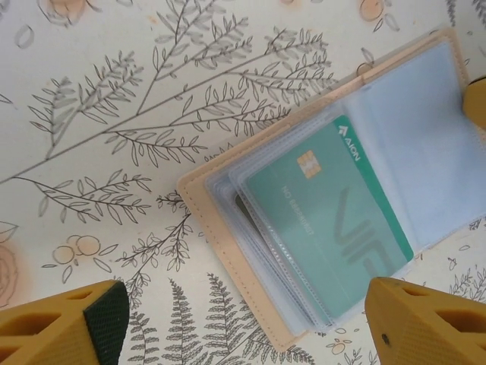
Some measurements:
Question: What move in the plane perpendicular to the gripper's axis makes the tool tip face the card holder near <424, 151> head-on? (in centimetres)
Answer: right by 9.7 centimetres; up by 1.8 centimetres

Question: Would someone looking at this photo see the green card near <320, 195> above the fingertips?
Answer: yes

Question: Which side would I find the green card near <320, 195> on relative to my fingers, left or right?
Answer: right

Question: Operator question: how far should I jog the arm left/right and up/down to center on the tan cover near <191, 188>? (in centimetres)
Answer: left by 2.4 centimetres; up by 1.1 centimetres

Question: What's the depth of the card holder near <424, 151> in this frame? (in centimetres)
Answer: ~16.1 centimetres

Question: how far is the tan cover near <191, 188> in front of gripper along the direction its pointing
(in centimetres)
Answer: ~5.2 centimetres

